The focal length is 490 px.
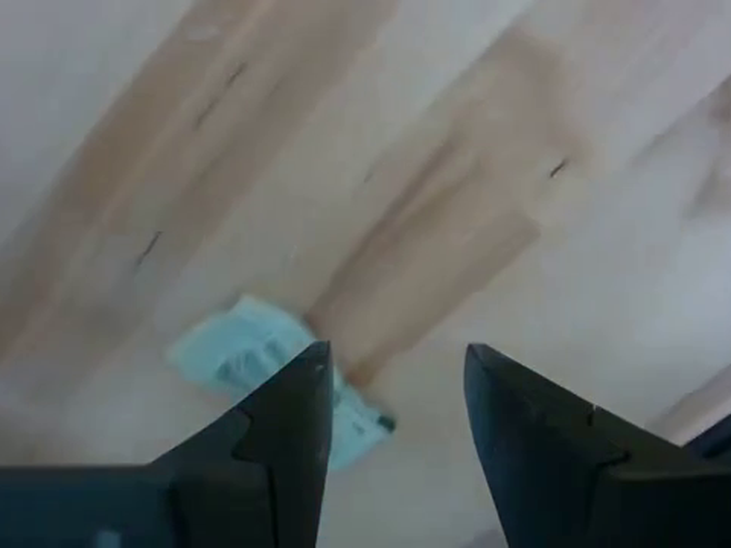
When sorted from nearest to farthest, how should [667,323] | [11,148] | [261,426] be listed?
[261,426] → [11,148] → [667,323]

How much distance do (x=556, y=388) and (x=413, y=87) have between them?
6.7cm

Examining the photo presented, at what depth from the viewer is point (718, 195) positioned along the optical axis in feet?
0.423

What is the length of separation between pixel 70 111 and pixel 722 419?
0.212 m

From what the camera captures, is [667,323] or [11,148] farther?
[667,323]

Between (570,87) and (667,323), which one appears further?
(667,323)

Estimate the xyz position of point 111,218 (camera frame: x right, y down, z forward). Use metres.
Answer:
(-0.056, -0.012, 0.108)

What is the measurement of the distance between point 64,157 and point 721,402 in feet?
0.674

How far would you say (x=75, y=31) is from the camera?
0.297ft

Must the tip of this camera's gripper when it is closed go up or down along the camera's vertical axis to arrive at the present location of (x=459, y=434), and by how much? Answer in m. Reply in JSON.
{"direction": "down", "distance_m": 0.031}

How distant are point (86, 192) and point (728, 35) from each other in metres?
0.145

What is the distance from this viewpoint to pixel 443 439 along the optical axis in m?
0.156

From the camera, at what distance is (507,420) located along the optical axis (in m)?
0.083

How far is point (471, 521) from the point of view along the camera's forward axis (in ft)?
0.587

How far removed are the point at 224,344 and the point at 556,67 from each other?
10.2 centimetres

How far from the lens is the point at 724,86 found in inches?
4.54

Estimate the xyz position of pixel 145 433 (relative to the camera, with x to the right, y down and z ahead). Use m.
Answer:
(-0.062, 0.045, 0.137)

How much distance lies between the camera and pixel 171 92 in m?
0.098

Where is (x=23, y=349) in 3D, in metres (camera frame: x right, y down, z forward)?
(-0.084, 0.019, 0.119)

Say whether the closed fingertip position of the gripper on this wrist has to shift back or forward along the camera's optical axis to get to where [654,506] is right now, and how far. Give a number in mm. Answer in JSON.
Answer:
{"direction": "back", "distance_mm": 60}

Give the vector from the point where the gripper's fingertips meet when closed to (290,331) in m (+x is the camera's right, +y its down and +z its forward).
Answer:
(-0.028, -0.005, 0.019)

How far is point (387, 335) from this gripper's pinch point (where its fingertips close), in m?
0.025

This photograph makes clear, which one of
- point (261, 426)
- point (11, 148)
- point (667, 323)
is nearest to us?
point (261, 426)

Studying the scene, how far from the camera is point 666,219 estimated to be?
5.14 inches

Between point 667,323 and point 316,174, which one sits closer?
point 316,174

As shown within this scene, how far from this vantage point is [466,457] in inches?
6.38

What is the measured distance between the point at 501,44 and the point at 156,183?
7.9 cm
